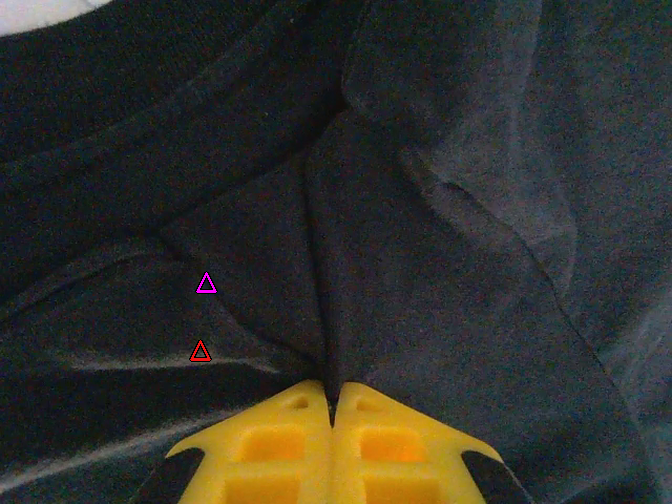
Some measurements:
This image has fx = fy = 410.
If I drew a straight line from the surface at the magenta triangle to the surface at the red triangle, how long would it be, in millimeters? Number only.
15
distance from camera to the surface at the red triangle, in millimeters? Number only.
92
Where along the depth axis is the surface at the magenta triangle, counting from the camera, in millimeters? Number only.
96
